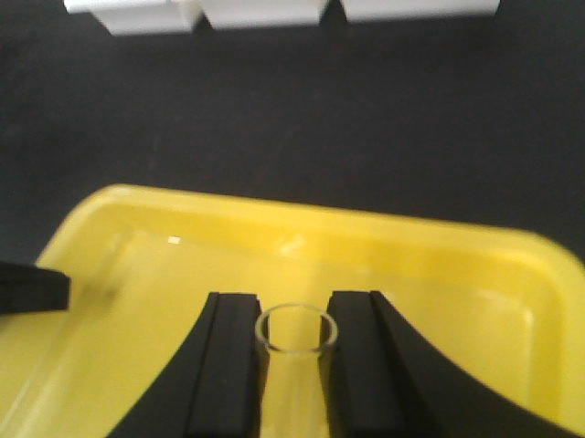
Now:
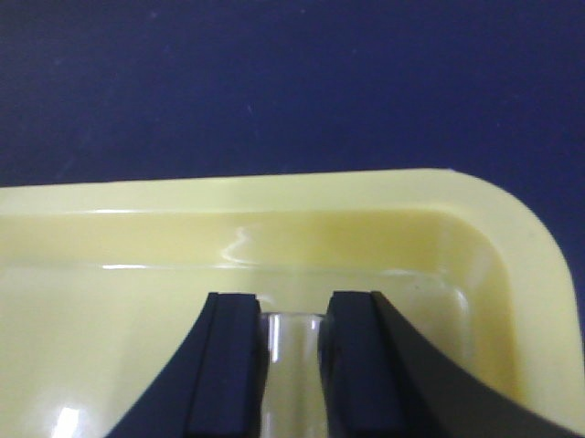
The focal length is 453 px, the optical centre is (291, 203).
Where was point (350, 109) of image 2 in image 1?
[466, 199]
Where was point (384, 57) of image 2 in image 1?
[495, 166]
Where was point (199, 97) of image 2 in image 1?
[349, 166]
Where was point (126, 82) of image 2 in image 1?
[292, 144]
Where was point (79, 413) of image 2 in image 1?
hidden
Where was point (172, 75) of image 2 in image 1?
[328, 145]
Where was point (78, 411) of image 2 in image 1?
hidden
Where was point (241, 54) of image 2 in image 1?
[384, 140]
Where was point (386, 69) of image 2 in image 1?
[495, 175]
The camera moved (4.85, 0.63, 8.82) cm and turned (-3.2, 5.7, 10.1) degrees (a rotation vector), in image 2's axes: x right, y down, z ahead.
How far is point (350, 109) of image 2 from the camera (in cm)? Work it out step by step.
In image 1: (466, 199)
Lens distortion: small
With the camera's turn undone = (466, 199) rotated by (3.2, -5.7, -10.1) degrees = (411, 148)
Disparity in x = 411 - 350 = 61 px
Pixels from centre = 411 - 291 = 120 px
Depth = (focal length × move right - pixels from centre × move ahead) / disparity = (453 × 4.85 - 120 × 8.82) / 61 = (2197.05 - 1058.4) / 61 = 1138.65 / 61 = 18.7 cm
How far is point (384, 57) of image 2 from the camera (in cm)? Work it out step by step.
In image 1: (495, 166)
Lens distortion: small
With the camera's turn undone = (495, 166) rotated by (3.2, -5.7, -10.1) degrees = (433, 112)
Disparity in y = 112 - 57 = 55 px
Pixels from centre = 112 - 203 = -91 px
Depth = (focal length × move down - pixels from centre × move ahead) / disparity = (453 × 0.63 - (-91) × 8.82) / 55 = (285.39 - (-802.62)) / 55 = 1088.01 / 55 = 19.8 cm
